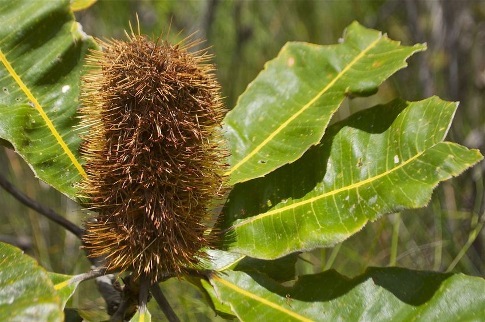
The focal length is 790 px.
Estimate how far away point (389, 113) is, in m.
0.44
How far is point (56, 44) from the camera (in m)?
0.46
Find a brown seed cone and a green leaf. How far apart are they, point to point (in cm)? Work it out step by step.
Brown seed cone: pixel (150, 154), depth ≈ 41.4 cm
Green leaf: pixel (348, 179), depth ≈ 43.2 cm
Offset in the image plane ≈ 10.7 cm
Depth offset = 43.2 - 41.4 = 1.8 cm
Total distance = √(offset in the image plane² + depth offset²) = √(10.7² + 1.8²) = 10.9 cm
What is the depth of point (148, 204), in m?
0.42
